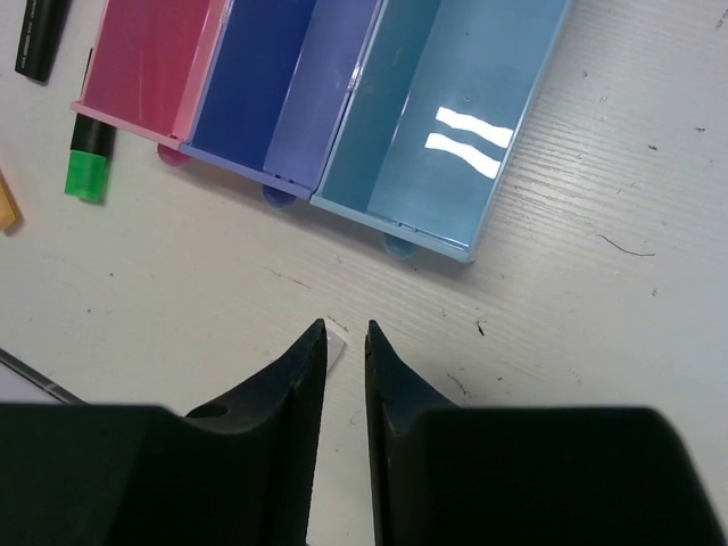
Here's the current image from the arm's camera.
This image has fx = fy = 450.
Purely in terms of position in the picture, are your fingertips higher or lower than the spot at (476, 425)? The fingertips are higher in the picture.
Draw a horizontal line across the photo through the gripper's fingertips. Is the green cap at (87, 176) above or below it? In the photo, the green cap at (87, 176) is above the gripper's fingertips.
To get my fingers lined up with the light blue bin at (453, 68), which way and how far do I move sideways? The sideways correction needed to align the end effector with the light blue bin at (453, 68) is 55 millimeters right.
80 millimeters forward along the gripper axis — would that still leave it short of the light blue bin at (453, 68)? Yes.
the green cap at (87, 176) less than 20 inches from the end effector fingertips Yes.
